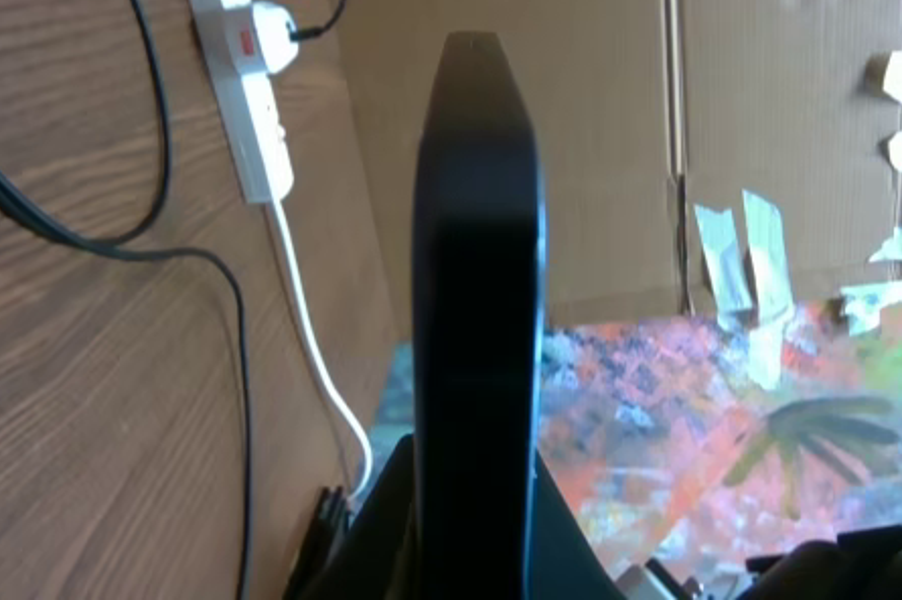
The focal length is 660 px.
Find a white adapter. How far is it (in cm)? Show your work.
Location: (244, 29)
Opposite edges: (208, 72), (296, 47)
Size in the image = √((296 − 208)² + (72 − 47)²) = 91 px
Actual size ≈ 6.8 cm
Distance = focal length × actual size / size in the image = 660 × 6.8 / 91 = 49.3 cm
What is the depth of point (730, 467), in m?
1.091
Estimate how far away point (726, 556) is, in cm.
115.6
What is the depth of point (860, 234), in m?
0.931
